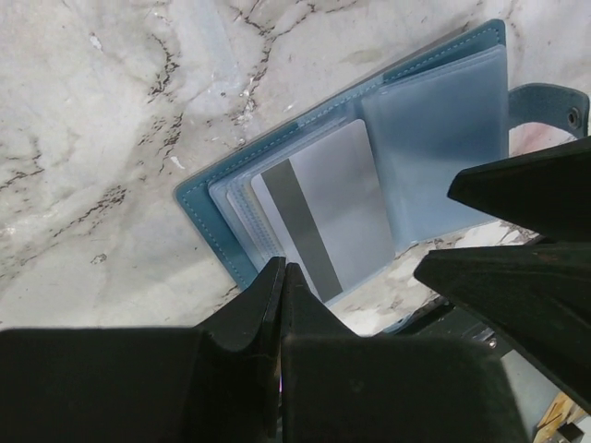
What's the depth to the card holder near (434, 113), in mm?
158
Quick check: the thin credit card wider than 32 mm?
Yes.
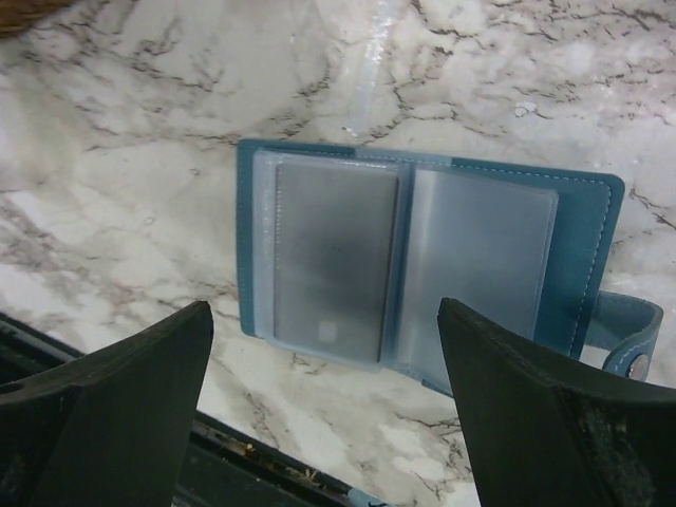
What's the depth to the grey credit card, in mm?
174
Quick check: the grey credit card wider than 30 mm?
Yes.
